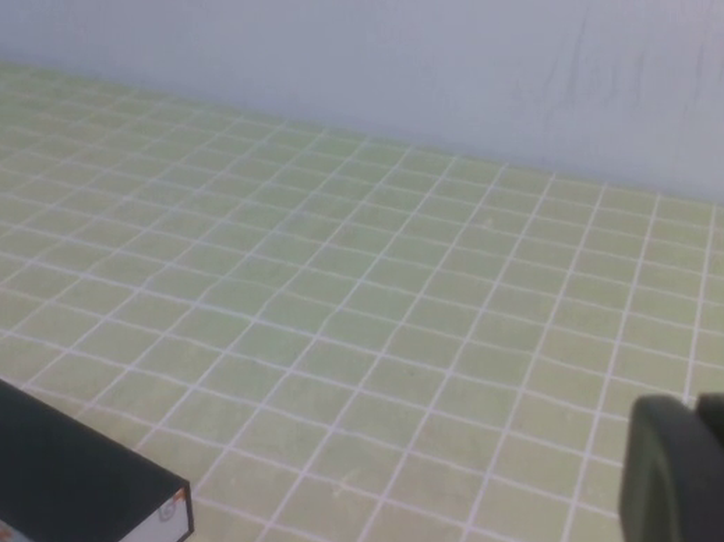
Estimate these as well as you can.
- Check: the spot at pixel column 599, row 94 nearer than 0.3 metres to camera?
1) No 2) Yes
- 1
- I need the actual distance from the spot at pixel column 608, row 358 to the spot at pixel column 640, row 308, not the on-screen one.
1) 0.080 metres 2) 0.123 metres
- 1
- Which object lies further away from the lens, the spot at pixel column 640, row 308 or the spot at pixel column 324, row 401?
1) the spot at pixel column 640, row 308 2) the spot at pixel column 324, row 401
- 1
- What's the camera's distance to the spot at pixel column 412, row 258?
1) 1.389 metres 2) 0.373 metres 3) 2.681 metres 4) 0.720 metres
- 4
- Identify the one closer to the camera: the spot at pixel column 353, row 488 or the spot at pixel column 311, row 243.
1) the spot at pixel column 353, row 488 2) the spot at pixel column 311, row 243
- 1
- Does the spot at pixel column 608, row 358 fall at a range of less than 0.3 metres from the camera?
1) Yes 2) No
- 2
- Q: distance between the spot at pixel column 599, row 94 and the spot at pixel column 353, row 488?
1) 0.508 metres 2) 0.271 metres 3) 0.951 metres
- 1
